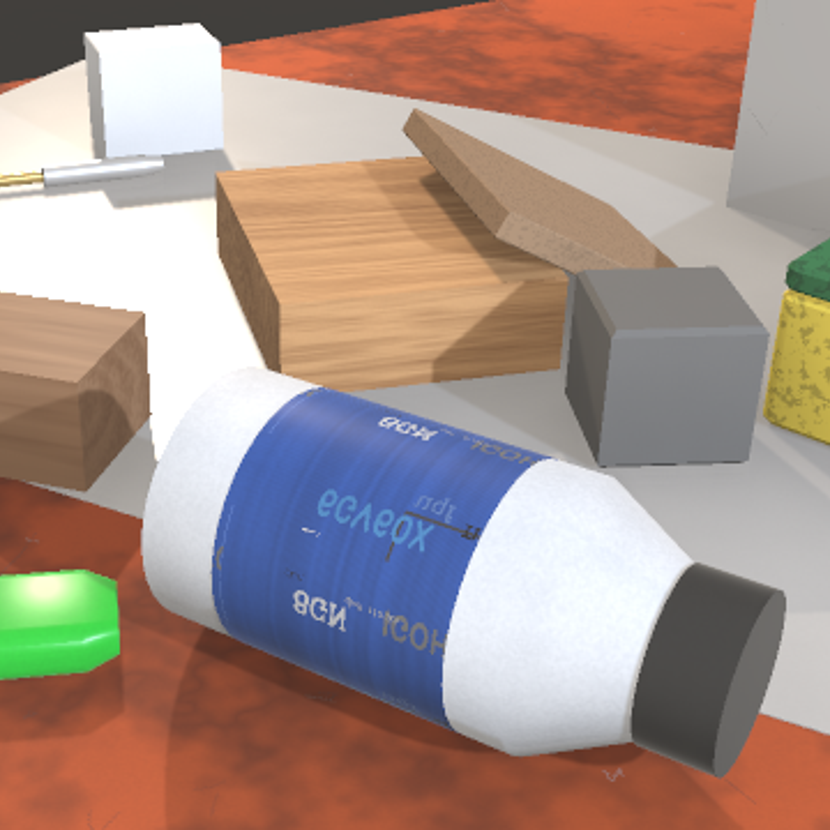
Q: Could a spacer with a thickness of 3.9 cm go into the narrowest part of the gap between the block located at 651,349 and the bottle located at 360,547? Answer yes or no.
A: yes
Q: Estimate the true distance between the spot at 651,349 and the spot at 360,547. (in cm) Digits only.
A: 10.7
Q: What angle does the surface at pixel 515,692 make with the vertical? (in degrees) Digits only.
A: 2
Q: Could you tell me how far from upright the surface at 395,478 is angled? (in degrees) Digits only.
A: 67
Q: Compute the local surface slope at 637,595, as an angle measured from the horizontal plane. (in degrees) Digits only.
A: 39
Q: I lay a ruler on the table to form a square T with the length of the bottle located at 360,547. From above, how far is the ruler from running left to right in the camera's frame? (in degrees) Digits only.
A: 61
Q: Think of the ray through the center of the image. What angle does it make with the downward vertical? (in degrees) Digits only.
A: 61
